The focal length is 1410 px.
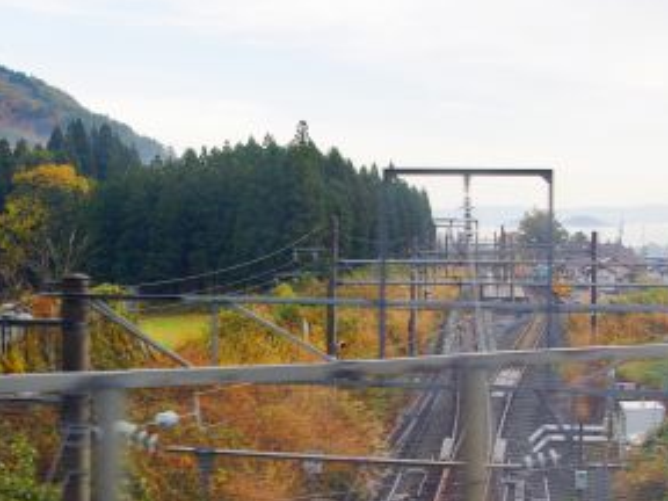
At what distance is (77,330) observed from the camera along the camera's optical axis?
11529mm

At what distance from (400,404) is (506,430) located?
37.8 inches

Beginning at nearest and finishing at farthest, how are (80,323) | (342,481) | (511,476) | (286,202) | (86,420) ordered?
(86,420), (342,481), (511,476), (80,323), (286,202)

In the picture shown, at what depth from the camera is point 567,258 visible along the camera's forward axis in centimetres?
5468

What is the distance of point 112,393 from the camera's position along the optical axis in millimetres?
3636

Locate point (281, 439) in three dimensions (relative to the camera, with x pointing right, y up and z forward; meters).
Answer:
(-0.15, -0.56, 4.16)

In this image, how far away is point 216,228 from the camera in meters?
39.9

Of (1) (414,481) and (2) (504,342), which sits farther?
(2) (504,342)

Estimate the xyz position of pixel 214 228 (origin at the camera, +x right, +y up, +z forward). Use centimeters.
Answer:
(-339, 62, 3987)

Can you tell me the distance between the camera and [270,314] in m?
39.2

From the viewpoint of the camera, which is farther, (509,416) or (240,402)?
(509,416)

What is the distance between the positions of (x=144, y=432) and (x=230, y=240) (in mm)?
36383

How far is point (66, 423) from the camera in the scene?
12.1 feet

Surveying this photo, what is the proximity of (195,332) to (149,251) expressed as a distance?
3.82 m

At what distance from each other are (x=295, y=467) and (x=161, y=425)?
0.56 metres

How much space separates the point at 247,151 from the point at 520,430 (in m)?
41.0

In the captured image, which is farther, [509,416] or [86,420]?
[509,416]

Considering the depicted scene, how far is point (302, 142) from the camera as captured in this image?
50.9m

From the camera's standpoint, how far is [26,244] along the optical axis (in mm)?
31526

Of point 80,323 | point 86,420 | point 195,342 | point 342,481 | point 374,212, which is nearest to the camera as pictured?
point 86,420

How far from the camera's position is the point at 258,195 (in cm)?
4200

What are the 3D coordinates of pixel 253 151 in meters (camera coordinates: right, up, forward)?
(-2.67, 3.27, 46.92)

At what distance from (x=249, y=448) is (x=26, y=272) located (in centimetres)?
2874
